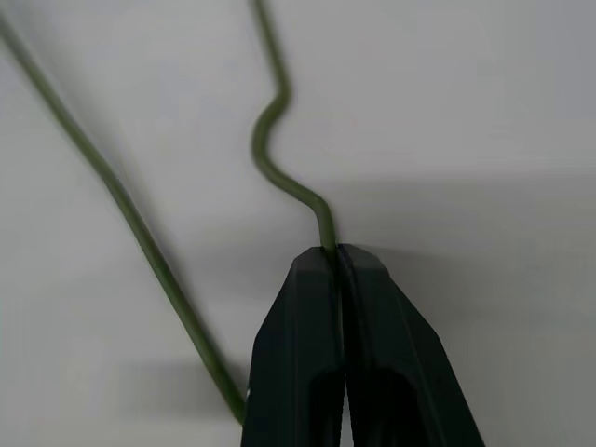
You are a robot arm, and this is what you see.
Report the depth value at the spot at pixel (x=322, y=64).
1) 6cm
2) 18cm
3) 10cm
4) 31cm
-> 3)
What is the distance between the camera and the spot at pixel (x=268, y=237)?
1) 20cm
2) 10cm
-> 2)
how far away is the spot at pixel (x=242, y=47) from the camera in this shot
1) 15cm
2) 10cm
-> 2)
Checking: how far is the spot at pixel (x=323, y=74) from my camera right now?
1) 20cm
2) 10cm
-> 2)
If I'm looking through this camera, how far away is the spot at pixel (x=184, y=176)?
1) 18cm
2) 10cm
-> 2)
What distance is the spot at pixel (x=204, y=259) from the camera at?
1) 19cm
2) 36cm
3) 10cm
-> 3)
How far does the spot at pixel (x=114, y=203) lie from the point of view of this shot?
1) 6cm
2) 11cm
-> 2)
